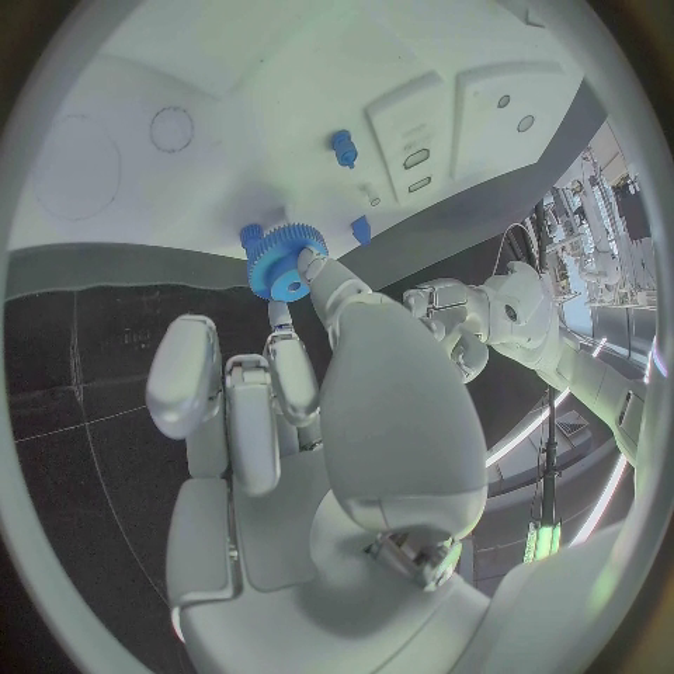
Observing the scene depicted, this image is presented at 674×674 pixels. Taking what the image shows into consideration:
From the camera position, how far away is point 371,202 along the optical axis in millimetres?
158

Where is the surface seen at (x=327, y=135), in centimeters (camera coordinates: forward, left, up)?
(9.8, 0.2, 10.6)

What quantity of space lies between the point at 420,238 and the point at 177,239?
0.378m

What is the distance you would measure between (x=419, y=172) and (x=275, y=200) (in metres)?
0.132

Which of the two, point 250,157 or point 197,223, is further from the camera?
point 197,223

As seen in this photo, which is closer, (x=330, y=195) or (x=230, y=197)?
(x=230, y=197)

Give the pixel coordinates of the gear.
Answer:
(287, 261)

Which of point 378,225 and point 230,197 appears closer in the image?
point 230,197

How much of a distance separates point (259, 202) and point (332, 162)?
6.4 cm

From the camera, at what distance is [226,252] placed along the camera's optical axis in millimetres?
174

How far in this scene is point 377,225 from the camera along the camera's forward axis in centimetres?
23.6

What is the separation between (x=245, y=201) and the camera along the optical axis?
12.6 cm

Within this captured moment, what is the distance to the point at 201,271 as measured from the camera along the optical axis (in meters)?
0.185

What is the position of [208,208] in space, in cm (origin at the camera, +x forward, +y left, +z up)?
(11.4, 9.3, 7.8)

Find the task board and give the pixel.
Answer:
[169,84]

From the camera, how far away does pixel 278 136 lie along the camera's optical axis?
0.088m

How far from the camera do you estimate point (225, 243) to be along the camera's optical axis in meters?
0.161

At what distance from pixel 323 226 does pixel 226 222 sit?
0.107 meters

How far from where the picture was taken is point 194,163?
3.04 inches
